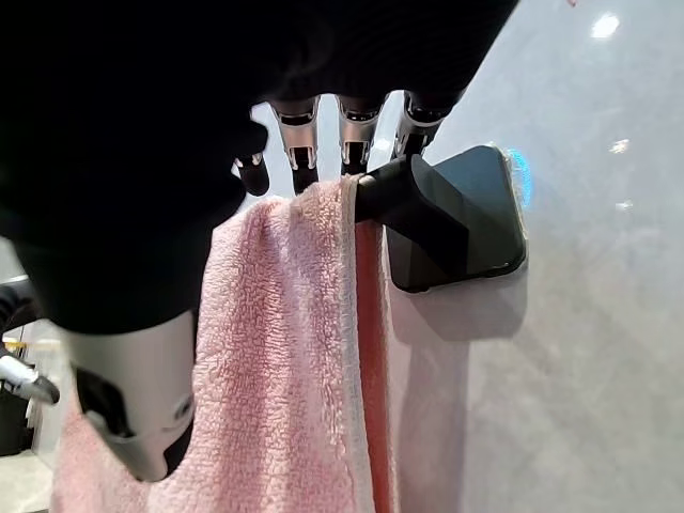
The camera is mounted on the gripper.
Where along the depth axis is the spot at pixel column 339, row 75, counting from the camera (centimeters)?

7.8cm.

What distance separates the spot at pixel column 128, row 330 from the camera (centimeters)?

6.1cm.

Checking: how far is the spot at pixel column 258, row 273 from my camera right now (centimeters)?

14.2cm.

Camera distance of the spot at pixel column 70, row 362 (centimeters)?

7.0cm.

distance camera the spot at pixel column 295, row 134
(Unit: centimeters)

14.4cm.

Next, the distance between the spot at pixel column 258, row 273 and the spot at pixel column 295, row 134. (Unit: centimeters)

6.1cm.

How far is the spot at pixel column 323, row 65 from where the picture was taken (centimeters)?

7.3cm.

